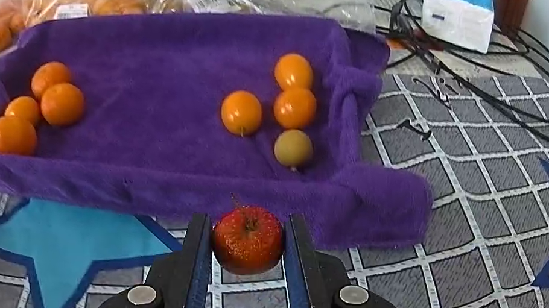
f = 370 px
In the camera's view, should the gripper head right or left to get from the small red fruit at x=248, y=240 to the blue star?
left
Starting at the small greenish fruit at x=293, y=148 in the picture, which horizontal direction leads away from the blue star, right or left?
right
